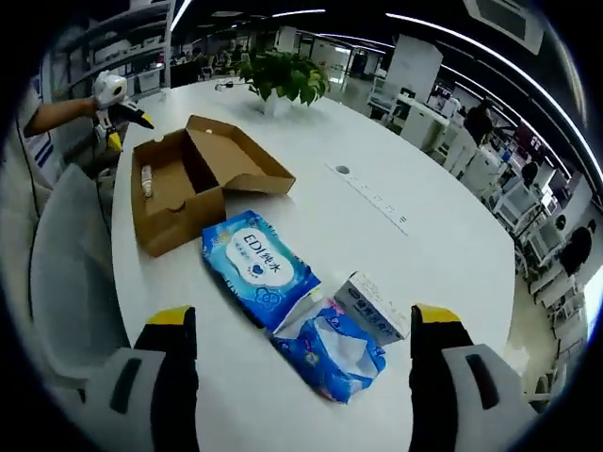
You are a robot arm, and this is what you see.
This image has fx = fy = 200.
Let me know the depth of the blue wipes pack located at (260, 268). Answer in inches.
10.2
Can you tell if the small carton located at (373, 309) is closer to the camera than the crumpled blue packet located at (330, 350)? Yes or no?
no
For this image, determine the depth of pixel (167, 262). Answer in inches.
10.9
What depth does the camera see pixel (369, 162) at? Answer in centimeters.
58.9
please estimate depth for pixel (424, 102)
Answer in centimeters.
375.0
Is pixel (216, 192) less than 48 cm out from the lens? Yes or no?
yes
